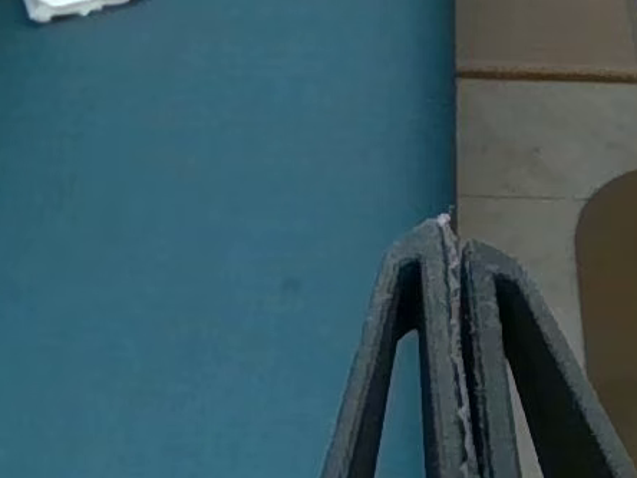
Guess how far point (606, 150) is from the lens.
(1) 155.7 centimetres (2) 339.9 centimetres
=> 1
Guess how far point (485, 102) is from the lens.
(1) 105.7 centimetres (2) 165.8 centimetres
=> 2
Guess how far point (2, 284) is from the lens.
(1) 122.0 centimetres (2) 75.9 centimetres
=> 2
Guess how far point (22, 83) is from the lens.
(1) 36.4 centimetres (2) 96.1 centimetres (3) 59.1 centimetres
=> 2
